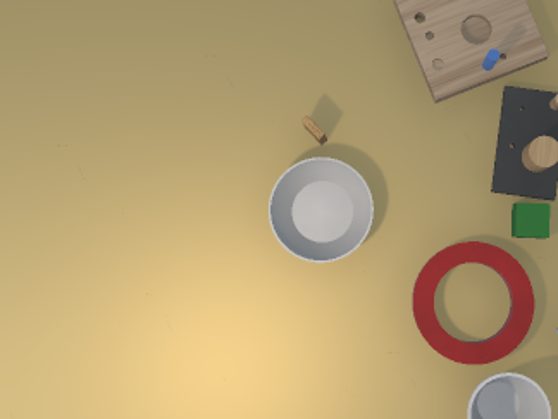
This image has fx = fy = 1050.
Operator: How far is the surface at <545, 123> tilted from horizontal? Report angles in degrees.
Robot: About 0 degrees
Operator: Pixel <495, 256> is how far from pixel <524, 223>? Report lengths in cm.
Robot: About 4.2 centimetres
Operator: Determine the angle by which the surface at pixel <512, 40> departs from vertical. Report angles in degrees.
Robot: About 90 degrees
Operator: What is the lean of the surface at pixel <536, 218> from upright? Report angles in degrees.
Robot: About 90 degrees
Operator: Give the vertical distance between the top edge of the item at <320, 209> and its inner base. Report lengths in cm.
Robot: About 3.4 centimetres
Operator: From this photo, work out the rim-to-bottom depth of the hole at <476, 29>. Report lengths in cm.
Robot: About 1.3 centimetres
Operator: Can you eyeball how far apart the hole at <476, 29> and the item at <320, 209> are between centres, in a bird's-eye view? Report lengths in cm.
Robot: About 23.4 centimetres
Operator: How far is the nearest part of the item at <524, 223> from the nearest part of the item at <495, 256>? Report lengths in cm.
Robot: About 1.7 centimetres
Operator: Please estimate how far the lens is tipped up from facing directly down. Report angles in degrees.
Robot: About 6 degrees
